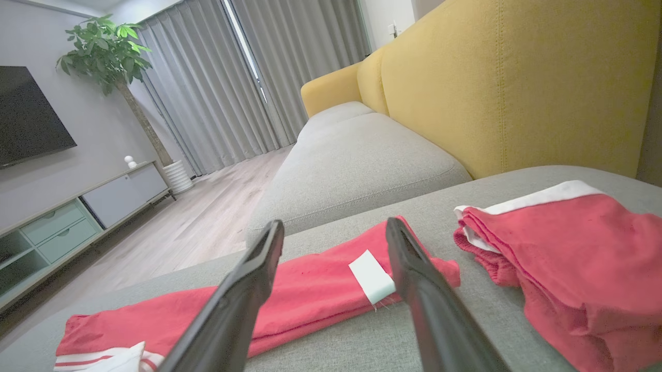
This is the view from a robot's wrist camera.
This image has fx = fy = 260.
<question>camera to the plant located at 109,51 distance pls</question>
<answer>Relative to the camera, the plant located at 109,51 sits at a depth of 245.5 cm.</answer>
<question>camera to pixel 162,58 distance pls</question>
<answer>Relative to the camera, pixel 162,58 sits at a depth of 322.8 cm.</answer>
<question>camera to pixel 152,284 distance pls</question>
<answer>Relative to the camera, pixel 152,284 sits at a depth of 44.5 cm.</answer>
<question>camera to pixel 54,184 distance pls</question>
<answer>Relative to the camera, pixel 54,184 sits at a depth of 200.8 cm.</answer>
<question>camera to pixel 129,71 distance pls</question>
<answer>Relative to the camera, pixel 129,71 sits at a depth of 256.4 cm.</answer>
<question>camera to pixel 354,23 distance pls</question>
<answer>Relative to the camera, pixel 354,23 sits at a depth of 306.1 cm.</answer>
